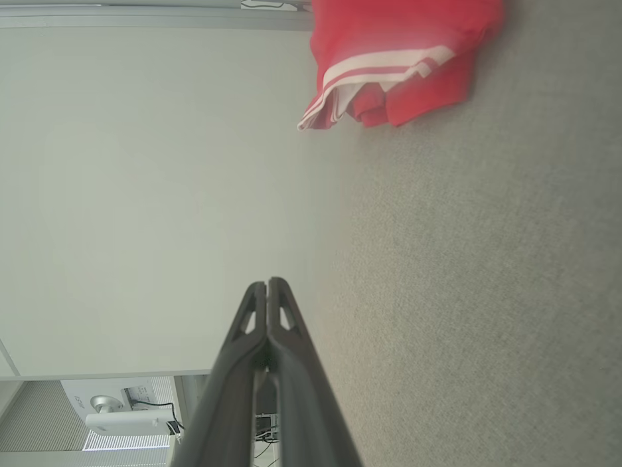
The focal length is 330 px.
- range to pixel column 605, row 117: 12.4 cm
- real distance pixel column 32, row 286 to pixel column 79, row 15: 59.3 cm
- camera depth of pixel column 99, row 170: 58.8 cm
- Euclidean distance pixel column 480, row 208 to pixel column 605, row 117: 6.5 cm
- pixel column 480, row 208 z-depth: 18.1 cm
